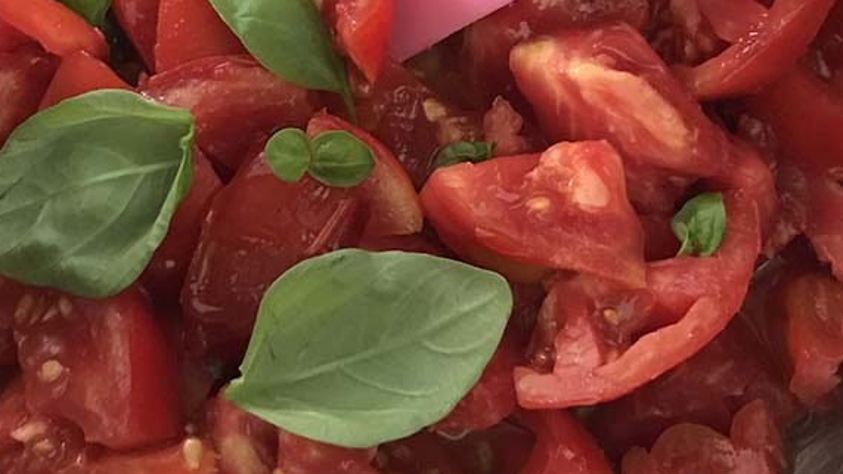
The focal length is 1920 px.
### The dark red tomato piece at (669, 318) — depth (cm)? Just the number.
34.1

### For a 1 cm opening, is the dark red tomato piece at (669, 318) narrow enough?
no

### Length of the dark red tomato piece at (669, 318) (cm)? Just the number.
5.0

